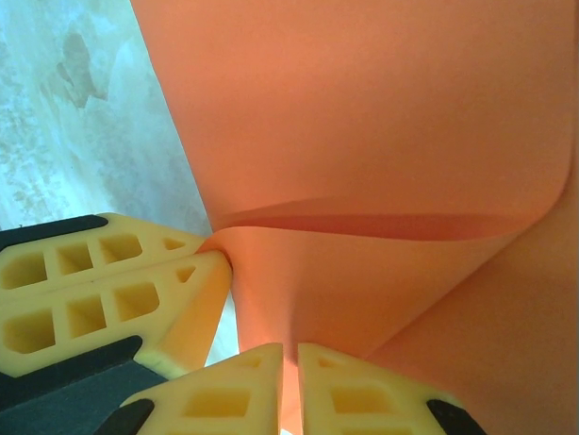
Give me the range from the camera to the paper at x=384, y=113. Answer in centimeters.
roughly 6.6cm
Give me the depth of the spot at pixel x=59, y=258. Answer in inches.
roughly 3.7in
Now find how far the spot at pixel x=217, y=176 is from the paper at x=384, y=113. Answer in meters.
roughly 0.056m
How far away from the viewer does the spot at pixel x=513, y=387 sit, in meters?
roughly 0.067m
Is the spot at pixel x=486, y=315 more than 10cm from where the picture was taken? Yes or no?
no
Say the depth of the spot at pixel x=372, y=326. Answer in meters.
roughly 0.084m
